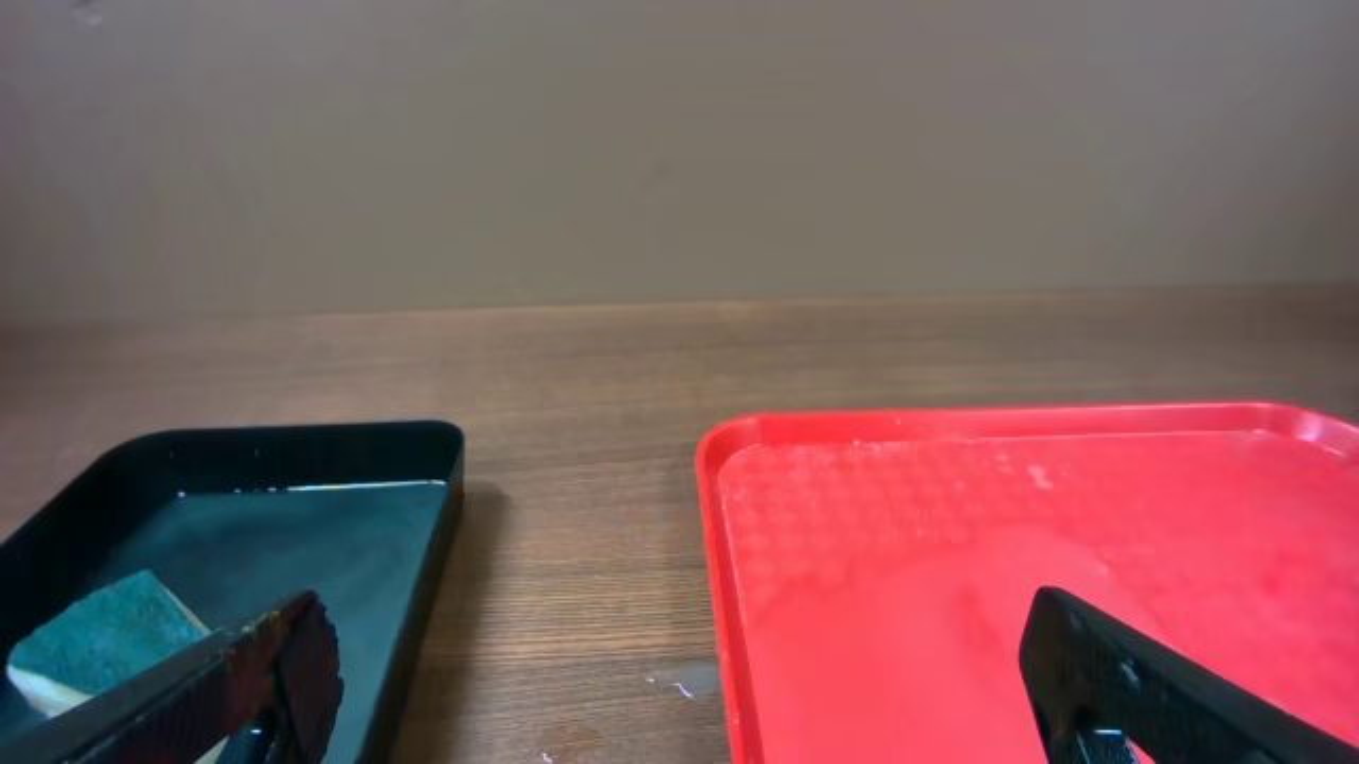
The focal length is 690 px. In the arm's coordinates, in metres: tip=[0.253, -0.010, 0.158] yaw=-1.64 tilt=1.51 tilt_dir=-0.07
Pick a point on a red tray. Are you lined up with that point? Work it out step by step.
Red tray: pixel (895, 518)
Where the gripper would land if lowered vertically: below the image
Gap right in the image ≈ 0.114 m
Gap up in the image ≈ 0.216 m
Image right, in the arm's axes = (cos(yaw), sin(yaw)) = (cos(-1.64), sin(-1.64)) = (-0.069, -0.998)
Image up, in the arm's axes = (-sin(yaw), cos(yaw)) = (0.998, -0.069)
Move = gap right * image right + gap up * image up = 0.114 * (-0.069, -0.998) + 0.216 * (0.998, -0.069) = (0.208, -0.129) m
Target = tip + move = (0.253, -0.010) + (0.208, -0.129) = (0.461, -0.139) m
Distance to move = sqrt(0.208^2 + (-0.129)^2) = 0.245 m
Lined up (within 0.02 m)? 0.245 >= 0.02, so no
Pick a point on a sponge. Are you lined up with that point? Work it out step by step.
Sponge: pixel (130, 624)
Where the gripper would land if lowered vertically: below the image
Gap right in the image ≈ -0.215 m
Gap up in the image ≈ 0.119 m
Image right, in the arm's axes = (cos(yaw), sin(yaw)) = (cos(-1.64), sin(-1.64)) = (-0.069, -0.998)
Image up, in the arm's axes = (-sin(yaw), cos(yaw)) = (0.998, -0.069)
Move = gap right * image right + gap up * image up = -0.215 * (-0.069, -0.998) + 0.119 * (0.998, -0.069) = (0.134, 0.206) m
Target = tip + move = (0.253, -0.010) + (0.134, 0.206) = (0.387, 0.196) m
Distance to move = sqrt(0.134^2 + 0.206^2) = 0.246 m
Lined up (within 0.02 m)? 0.246 >= 0.02, so no
